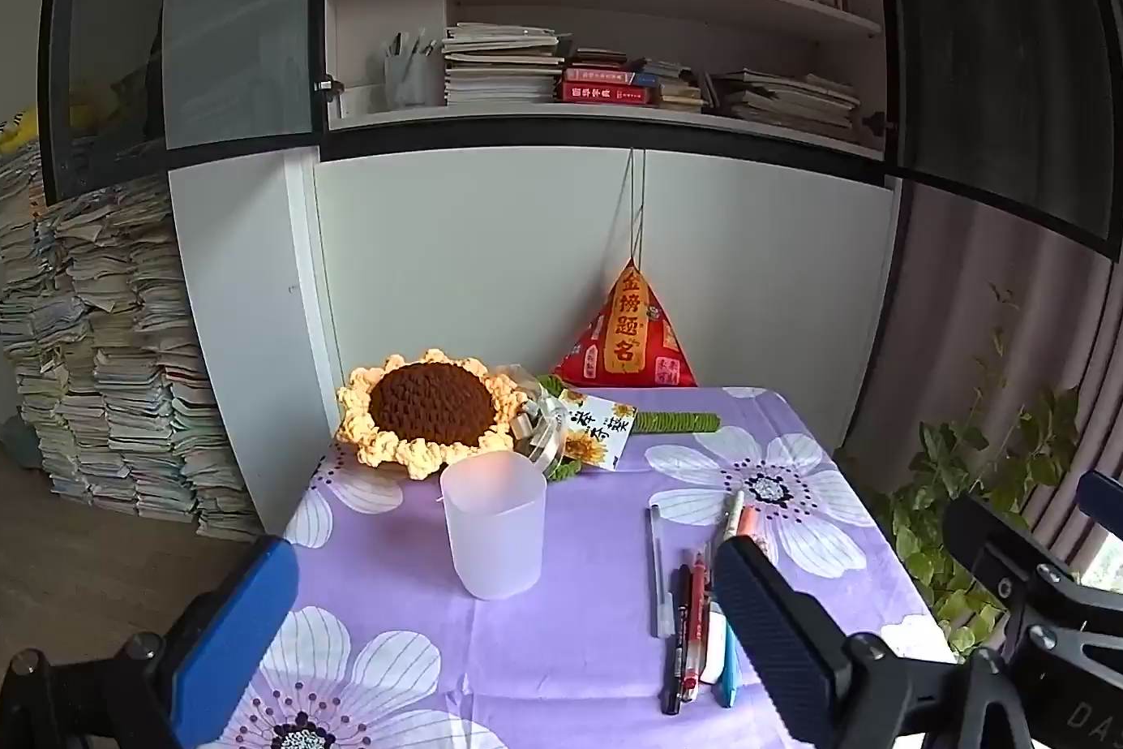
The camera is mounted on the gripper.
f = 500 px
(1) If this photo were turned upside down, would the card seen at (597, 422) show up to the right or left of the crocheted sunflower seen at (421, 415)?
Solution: left
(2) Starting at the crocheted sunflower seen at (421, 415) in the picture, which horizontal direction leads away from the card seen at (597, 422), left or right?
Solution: left
